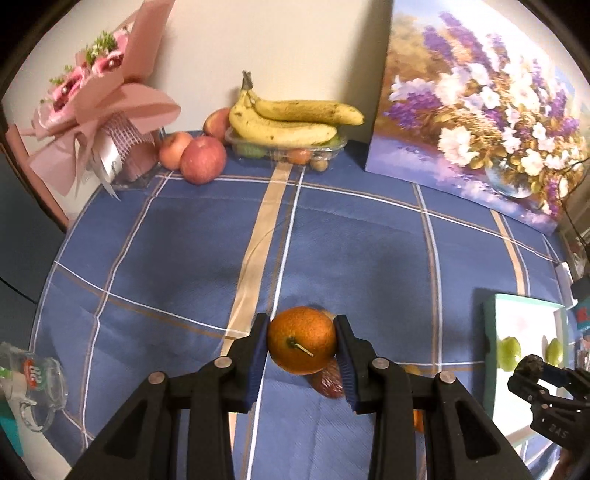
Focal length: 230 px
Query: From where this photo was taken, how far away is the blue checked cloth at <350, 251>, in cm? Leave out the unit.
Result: 27.2
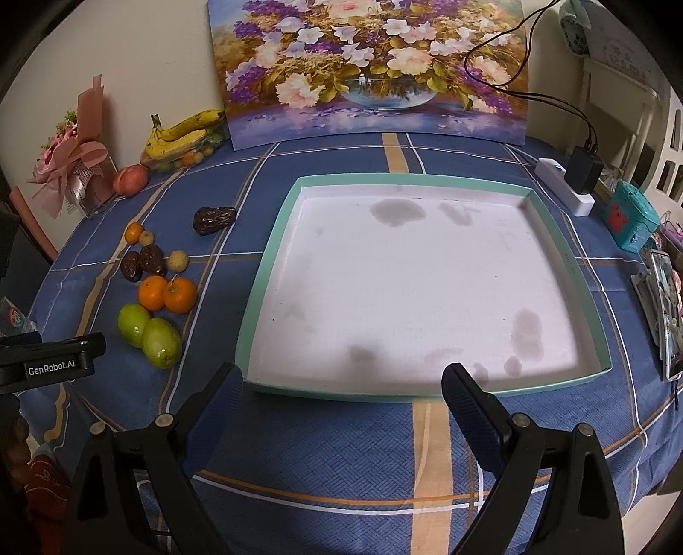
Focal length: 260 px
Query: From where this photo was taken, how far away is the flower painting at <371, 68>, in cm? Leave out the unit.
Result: 32.6
